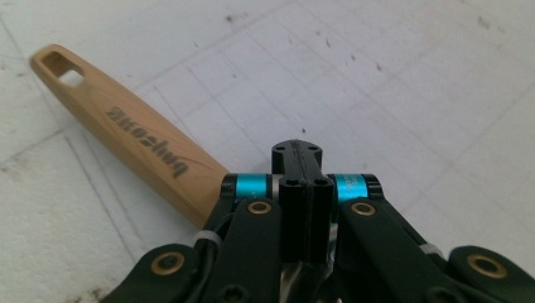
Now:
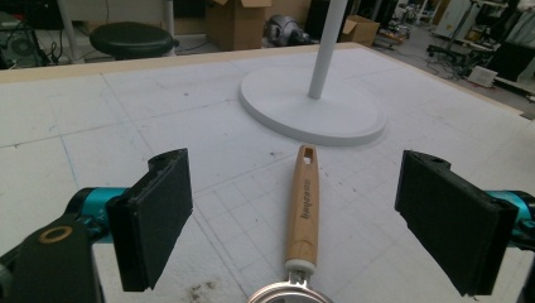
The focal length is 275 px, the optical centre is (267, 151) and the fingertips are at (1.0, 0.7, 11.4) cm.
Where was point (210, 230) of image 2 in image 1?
[106, 186]
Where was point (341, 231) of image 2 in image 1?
[348, 154]
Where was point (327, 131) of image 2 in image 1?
out of view
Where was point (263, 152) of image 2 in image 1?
[212, 18]
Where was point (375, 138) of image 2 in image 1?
out of view
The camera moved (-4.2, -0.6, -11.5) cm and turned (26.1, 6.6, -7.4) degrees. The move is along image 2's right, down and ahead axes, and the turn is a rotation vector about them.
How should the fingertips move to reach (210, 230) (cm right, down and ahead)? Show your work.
In image 1: (106, 186)
Lens distortion: small
Corrected for the turn = (106, 186) rotated by (-26.1, -6.6, 7.4) degrees = (12, 310)
Disparity in x = 12 − 210 = -198 px
Pixels from centre = 12 − 267 = -255 px
Depth = (focal length × move right − pixels from centre × move ahead) ÷ disparity = (275 × (-4.2) − (-255) × (-11.5)) ÷ (-198) = (-1155 − 2932.5) ÷ (-198) = -4087.5 ÷ (-198) = 20.6 cm
Right of the camera = (x − centre x) × depth ÷ focal length = (210 − 267) × 20.6 ÷ 275 = -4.3 cm
Down from the camera = (y − centre y) × depth ÷ focal length = (230 − 151) × 20.6 ÷ 275 = 5.9 cm
Offset = (right, down, depth) − fingertips = (-4.3, 5.9, 20.6) − (1.0, 0.7, 11.4) = (-5.3, 5.2, 9.2) cm
Between the fingers? no
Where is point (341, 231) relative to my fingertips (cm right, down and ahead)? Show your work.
In image 1: (348, 154)
Lens distortion: small
Corrected for the turn = (348, 154) rotated by (-26.1, -6.6, 7.4) degrees = (312, 297)
Disparity in y = 297 − 231 = 66 px
Pixels from centre = 297 − 151 = 146 px
Depth = (focal length × move down − pixels from centre × move ahead) ÷ disparity = (275 × (-0.6) − 146 × (-11.5)) ÷ 66 = (-165 − (-1679)) ÷ 66 = 1514 ÷ 66 = 22.9 cm
Right of the camera = (x − centre x) × depth ÷ focal length = (341 − 267) × 22.9 ÷ 275 = 6.2 cm
Down from the camera = (y − centre y) × depth ÷ focal length = (231 − 151) × 22.9 ÷ 275 = 6.7 cm
Offset = (right, down, depth) − fingertips = (6.2, 6.7, 22.9) − (1.0, 0.7, 11.4) = (5.2, 6.0, 11.5) cm
Between the fingers? no
